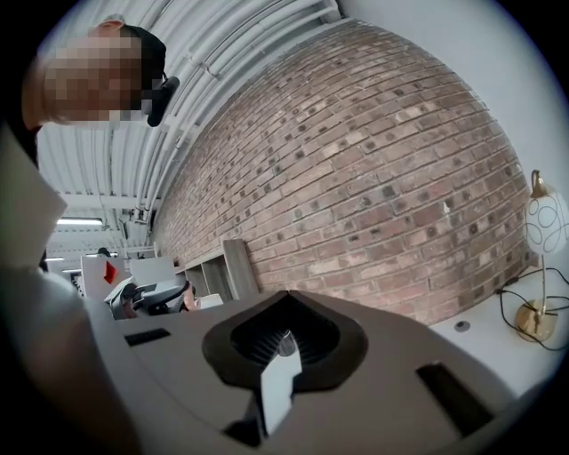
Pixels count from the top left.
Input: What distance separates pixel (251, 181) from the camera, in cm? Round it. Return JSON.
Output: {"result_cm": 66}
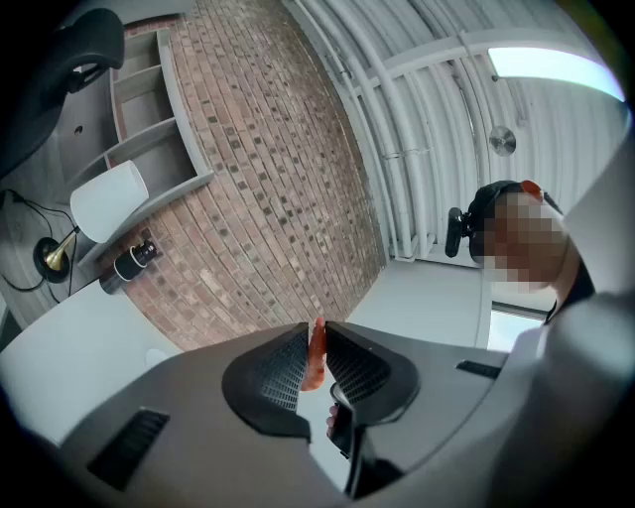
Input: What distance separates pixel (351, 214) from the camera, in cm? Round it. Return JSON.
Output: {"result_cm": 113}
